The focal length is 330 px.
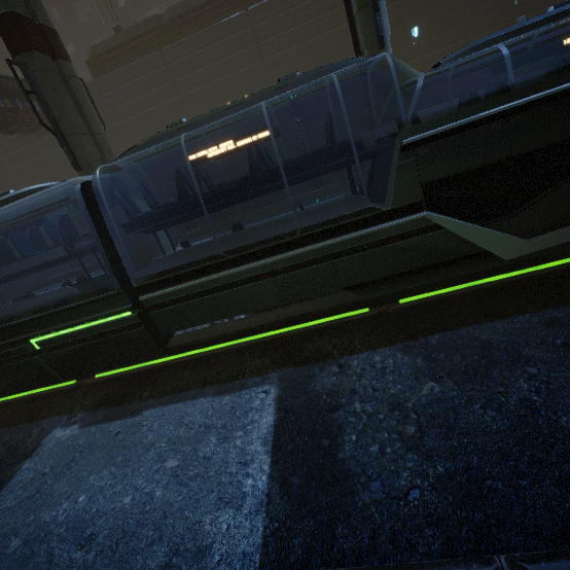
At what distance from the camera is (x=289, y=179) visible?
727 centimetres

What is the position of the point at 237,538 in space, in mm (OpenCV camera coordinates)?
(-739, 3851, 5040)

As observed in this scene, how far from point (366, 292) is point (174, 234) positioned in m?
21.4

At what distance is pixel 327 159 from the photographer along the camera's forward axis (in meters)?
6.69

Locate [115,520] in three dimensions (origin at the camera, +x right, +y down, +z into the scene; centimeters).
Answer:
(-311, 429, 596)

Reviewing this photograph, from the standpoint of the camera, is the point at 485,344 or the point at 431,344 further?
the point at 431,344

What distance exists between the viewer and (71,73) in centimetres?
1156

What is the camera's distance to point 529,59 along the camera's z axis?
766 centimetres

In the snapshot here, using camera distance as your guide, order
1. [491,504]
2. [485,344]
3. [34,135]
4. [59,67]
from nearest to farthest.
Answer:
[491,504] < [485,344] < [59,67] < [34,135]

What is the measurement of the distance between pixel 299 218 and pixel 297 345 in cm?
371

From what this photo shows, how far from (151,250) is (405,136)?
24.1ft

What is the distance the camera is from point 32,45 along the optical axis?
32.7 feet

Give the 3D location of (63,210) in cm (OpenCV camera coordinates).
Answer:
(-1786, -600, 2562)

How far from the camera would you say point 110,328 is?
27.6 feet

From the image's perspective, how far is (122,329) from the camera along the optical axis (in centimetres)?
843

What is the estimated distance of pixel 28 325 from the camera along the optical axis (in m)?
8.54

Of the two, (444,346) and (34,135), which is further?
(34,135)

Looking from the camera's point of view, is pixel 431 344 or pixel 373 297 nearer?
pixel 431 344

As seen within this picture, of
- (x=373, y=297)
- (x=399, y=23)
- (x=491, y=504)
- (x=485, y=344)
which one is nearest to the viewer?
(x=491, y=504)

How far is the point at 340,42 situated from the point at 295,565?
970 inches

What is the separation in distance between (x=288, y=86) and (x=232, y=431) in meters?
7.43

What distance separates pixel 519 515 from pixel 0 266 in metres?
11.7

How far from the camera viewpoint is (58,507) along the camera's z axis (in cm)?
662
